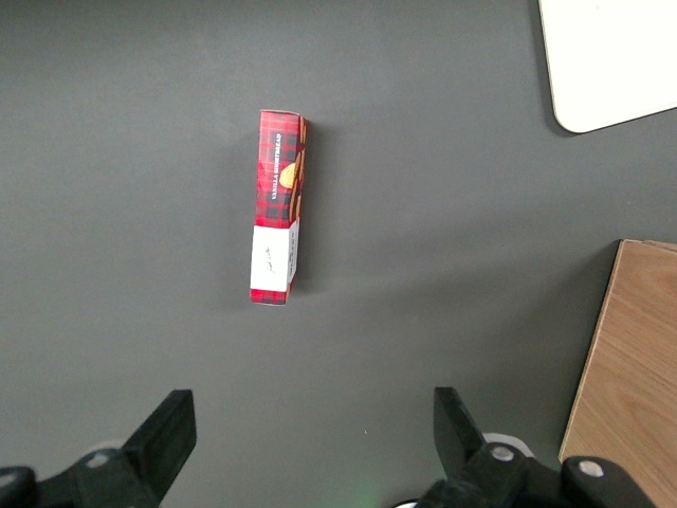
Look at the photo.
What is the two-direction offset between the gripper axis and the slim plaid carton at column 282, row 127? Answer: The gripper should go 4.7 centimetres left and 14.3 centimetres up.
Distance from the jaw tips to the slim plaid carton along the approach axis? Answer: Around 28.8 centimetres forward.
